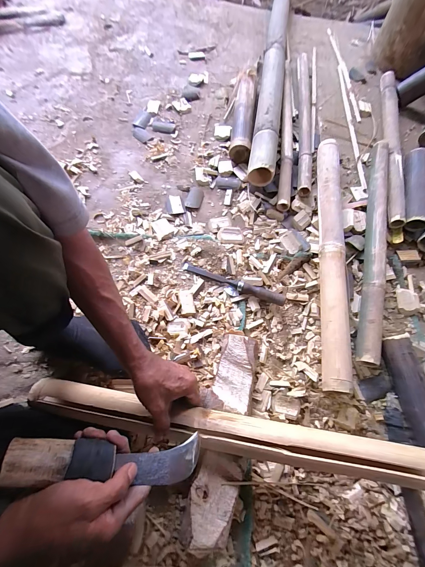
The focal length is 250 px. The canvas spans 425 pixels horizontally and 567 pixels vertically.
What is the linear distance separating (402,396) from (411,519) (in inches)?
7.78

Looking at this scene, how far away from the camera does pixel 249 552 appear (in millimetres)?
395

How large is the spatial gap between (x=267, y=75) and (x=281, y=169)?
37.2cm

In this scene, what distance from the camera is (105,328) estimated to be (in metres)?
0.35

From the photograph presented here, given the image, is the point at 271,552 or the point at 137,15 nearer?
the point at 271,552

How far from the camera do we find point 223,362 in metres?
0.48

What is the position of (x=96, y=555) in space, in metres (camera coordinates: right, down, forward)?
(-0.188, 0.439, 0.397)

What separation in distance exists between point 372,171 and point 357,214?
0.454 ft

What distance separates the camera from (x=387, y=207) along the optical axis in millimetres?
651

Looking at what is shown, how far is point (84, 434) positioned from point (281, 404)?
34.0 cm

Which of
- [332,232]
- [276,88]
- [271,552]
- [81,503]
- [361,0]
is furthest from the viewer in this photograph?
[361,0]

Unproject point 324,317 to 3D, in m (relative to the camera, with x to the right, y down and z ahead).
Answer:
(0.233, 0.072, 0.526)

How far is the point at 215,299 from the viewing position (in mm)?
570

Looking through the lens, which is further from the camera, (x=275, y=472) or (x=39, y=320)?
(x=275, y=472)

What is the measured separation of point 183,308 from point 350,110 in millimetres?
855

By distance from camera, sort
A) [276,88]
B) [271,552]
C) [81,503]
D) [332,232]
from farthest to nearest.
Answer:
1. [276,88]
2. [332,232]
3. [271,552]
4. [81,503]

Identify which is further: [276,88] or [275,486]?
[276,88]

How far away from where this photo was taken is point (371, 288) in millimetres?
554

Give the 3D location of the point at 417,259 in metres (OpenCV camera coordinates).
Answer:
(0.517, -0.059, 0.644)

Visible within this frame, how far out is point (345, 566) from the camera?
0.40 metres

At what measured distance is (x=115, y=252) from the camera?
0.60 metres

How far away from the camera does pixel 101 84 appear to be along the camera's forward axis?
842 millimetres

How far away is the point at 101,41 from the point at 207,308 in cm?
108.7
